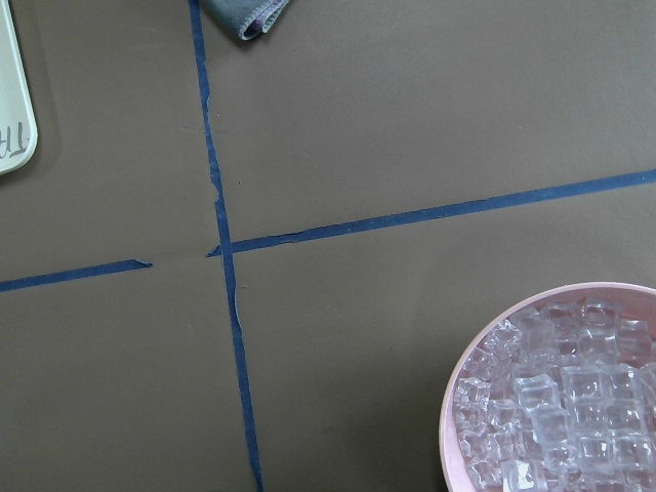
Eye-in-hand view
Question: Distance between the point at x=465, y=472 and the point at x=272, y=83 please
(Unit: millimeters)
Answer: About 360 millimeters.

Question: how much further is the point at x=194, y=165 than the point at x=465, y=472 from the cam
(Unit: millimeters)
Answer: About 98 millimeters.

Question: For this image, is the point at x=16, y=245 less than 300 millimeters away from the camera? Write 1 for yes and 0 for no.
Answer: 0

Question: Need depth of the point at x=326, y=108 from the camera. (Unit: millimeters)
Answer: About 426 millimeters.

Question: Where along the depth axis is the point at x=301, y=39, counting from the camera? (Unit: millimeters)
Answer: About 431 millimeters.

